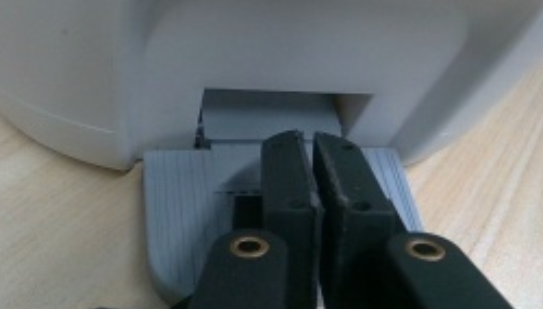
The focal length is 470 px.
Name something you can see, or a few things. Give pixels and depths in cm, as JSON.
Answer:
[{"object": "grey pedal", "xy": [178, 207], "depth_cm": 9.3}]

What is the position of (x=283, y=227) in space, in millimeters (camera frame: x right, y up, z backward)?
(2, -12, -76)

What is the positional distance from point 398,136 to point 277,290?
74mm

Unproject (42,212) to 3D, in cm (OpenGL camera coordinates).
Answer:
(-5.4, -1.4, -11.1)

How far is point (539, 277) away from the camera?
13.4 cm

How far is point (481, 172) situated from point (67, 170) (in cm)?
12.3

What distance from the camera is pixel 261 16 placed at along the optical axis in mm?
85

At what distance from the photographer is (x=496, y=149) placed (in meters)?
0.160

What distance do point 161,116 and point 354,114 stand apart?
49 millimetres

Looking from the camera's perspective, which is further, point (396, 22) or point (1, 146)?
point (1, 146)

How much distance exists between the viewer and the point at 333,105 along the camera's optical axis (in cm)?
12.3

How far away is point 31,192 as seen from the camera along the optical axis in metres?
0.113

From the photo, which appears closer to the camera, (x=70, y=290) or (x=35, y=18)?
(x=35, y=18)

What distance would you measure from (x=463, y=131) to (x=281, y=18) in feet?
0.234

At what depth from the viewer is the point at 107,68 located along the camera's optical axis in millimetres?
84

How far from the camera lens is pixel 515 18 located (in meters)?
0.090

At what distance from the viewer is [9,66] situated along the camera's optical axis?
9.2cm
